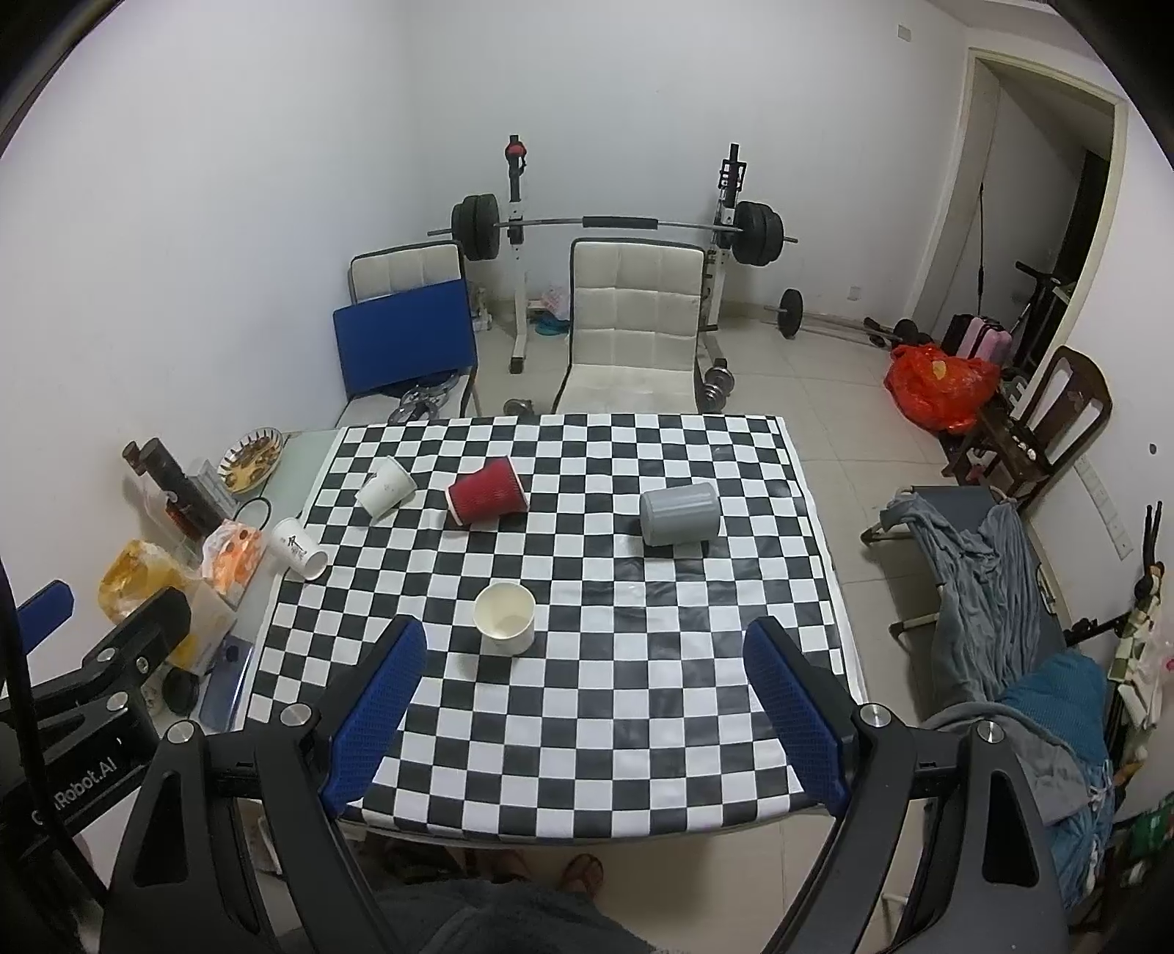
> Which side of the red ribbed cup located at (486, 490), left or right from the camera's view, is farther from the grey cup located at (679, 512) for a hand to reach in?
Left
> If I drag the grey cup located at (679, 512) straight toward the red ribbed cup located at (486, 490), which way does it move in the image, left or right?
Left
